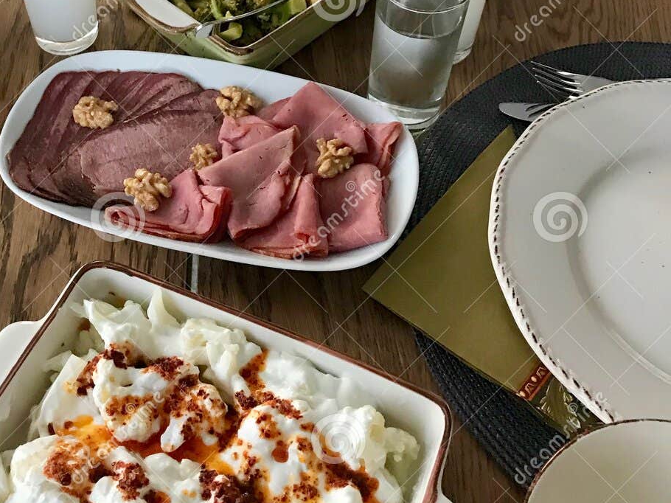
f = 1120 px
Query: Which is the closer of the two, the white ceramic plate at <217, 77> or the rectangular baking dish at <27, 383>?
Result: The rectangular baking dish.
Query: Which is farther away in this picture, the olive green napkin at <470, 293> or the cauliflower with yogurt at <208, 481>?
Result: The olive green napkin.
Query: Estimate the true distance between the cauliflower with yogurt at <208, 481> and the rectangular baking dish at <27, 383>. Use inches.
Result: 4.6 inches.
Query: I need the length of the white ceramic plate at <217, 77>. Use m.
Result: 0.287 meters.
